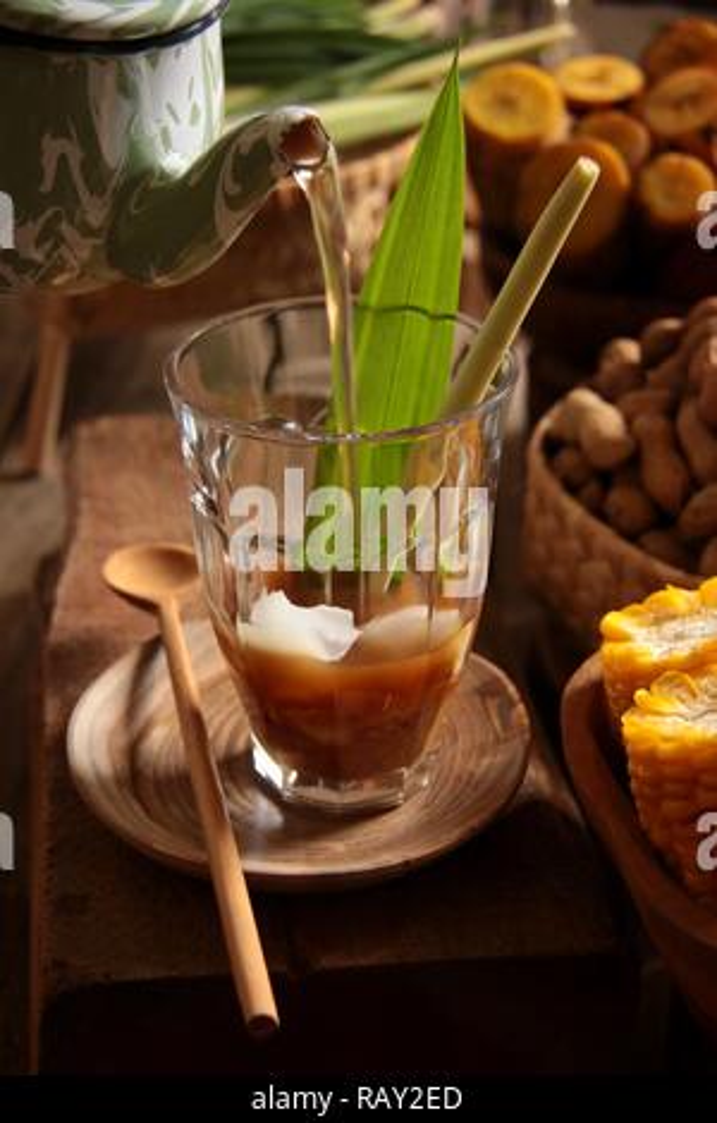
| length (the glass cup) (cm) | 11.7 |
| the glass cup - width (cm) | 6.6 |
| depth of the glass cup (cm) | 63.1 |
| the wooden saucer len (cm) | 10.4 |
